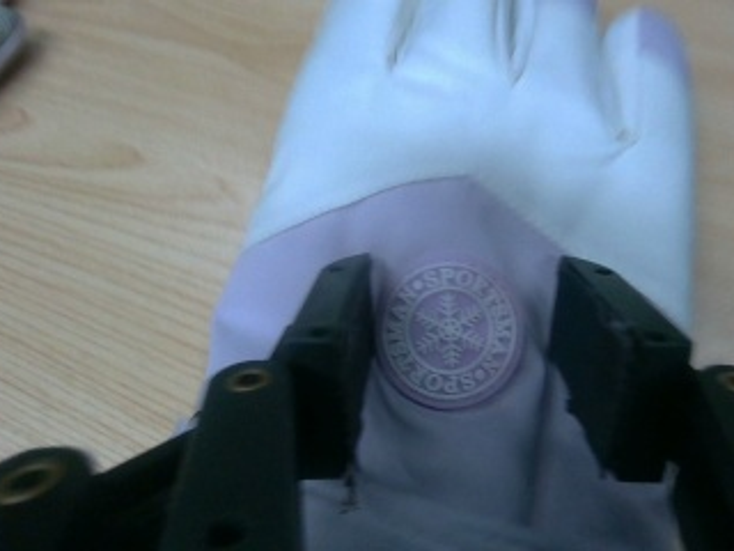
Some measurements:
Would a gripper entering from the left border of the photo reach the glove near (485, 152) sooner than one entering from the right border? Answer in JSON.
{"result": "no"}
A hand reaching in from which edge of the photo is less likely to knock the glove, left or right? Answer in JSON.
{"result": "left"}
